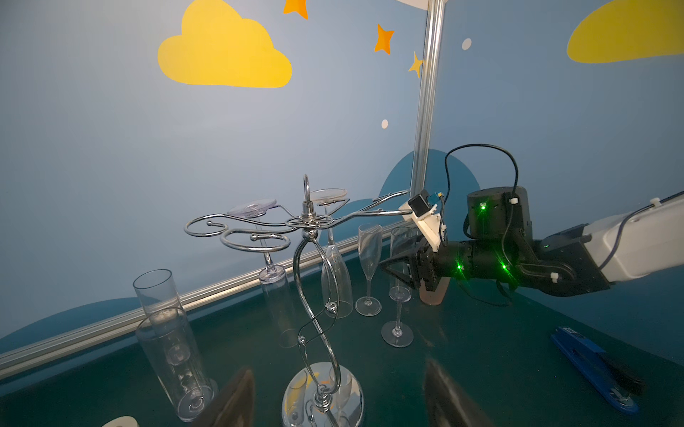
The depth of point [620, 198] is 20in.
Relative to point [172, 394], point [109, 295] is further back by 8in.
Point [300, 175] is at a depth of 25in.
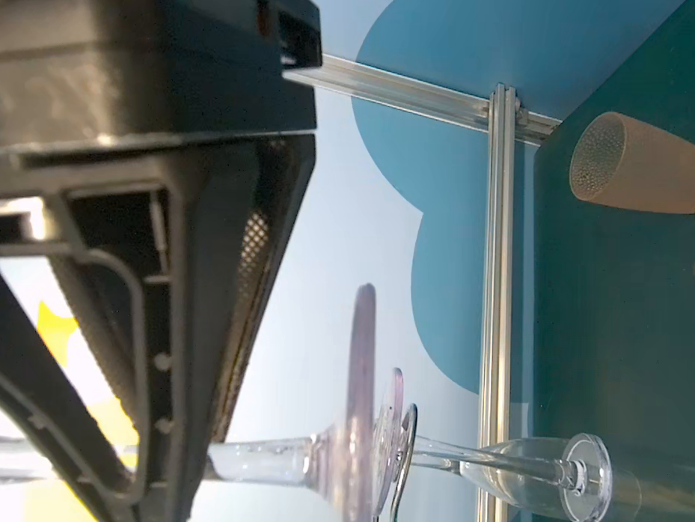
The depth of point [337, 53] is 31in.
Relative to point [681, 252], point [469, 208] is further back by 12in.
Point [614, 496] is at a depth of 9in.
